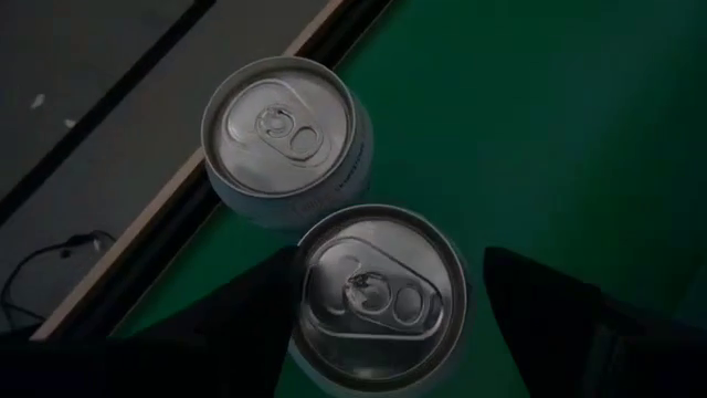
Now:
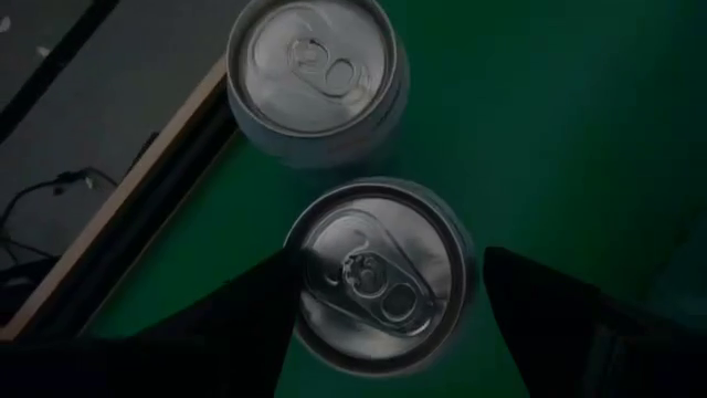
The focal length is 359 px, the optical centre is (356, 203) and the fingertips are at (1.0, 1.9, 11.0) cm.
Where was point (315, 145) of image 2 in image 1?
[284, 205]
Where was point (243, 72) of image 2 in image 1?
[218, 143]
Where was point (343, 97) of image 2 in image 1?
[306, 161]
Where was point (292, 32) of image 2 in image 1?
[262, 105]
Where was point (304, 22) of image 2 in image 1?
[273, 95]
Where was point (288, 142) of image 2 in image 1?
[259, 203]
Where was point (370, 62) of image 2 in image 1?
[333, 127]
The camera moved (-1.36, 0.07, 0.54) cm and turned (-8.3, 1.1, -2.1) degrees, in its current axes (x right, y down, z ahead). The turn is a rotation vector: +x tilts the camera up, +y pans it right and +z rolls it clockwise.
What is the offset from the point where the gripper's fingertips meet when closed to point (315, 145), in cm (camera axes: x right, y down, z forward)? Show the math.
Same point in image 1: (284, 205)
Lens distortion: small
Without the rotation = (284, 205) rotated by (8.3, -1.1, 2.1) degrees = (277, 150)
Disparity in x = 277 - 315 = -38 px
Pixels from centre = 277 - 356 = -79 px
Depth = (focal length · move right - pixels from centre · move ahead) / disparity = (359 · (-1.36) - (-79) · 0.54) / (-38) = (-488.24 - (-42.66)) / (-38) = -445.58 / (-38) = 11.7 cm
Right of the camera = (x - centre x) · depth / focal length = (315 - 356) · 11.7 / 359 = -1.3 cm
Down from the camera = (y - centre y) · depth / focal length = (145 - 203) · 11.7 / 359 = -1.9 cm
From the fingertips = (right, down, depth) - fingertips = (-1.3, -1.9, 11.7) - (1.0, 1.9, 11.0) = (-2.3, -3.8, 0.7) cm
Would the fingertips close on that exact spot? no
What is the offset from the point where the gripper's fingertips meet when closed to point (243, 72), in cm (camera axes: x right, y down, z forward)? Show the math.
Same point in image 1: (218, 143)
Lens distortion: small
Without the rotation = (218, 143) rotated by (8.3, -1.1, 2.1) degrees = (208, 82)
Disparity in x = 208 - 243 = -35 px
Pixels from centre = 208 - 356 = -148 px
Depth = (focal length · move right - pixels from centre · move ahead) / disparity = (359 · (-1.36) - (-148) · 0.54) / (-35) = (-488.24 - (-79.92)) / (-35) = -408.32 / (-35) = 11.7 cm
Right of the camera = (x - centre x) · depth / focal length = (243 - 356) · 11.7 / 359 = -3.7 cm
Down from the camera = (y - centre y) · depth / focal length = (72 - 203) · 11.7 / 359 = -4.3 cm
From the fingertips = (right, down, depth) - fingertips = (-3.7, -4.3, 11.7) - (1.0, 1.9, 11.0) = (-4.7, -6.2, 0.7) cm
Would the fingertips close on that exact spot? no
